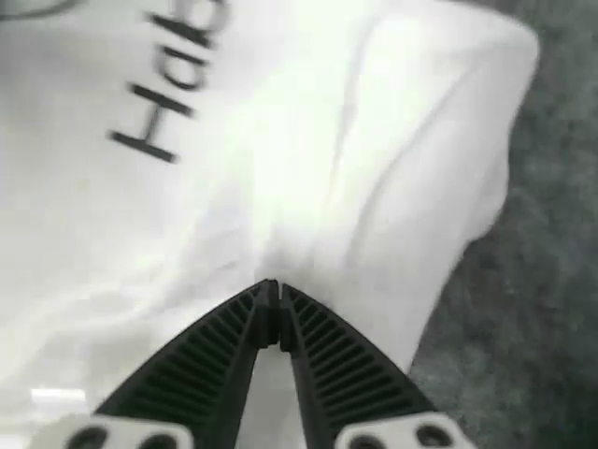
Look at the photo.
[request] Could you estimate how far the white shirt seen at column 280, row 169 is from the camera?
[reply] 5 inches
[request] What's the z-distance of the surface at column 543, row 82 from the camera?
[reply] 5 inches
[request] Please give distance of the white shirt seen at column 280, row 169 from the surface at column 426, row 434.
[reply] 3 inches
